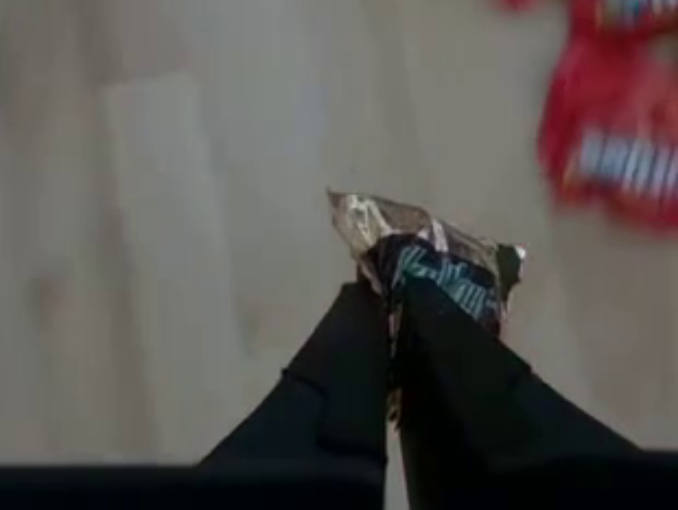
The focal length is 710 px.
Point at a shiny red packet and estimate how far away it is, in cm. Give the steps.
Pixel: (644, 123)
Edges: (616, 218), (662, 61)
Apparent span = sqrt((662 - 616)^2 + (218 - 61)^2) = 164 px
True span: about 6.7 cm
Distance = focal length * true span / apparent span = 710 * 6.7 / 164 = 29.0 cm
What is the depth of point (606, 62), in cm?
29.1
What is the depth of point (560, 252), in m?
0.30
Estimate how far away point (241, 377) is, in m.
0.31
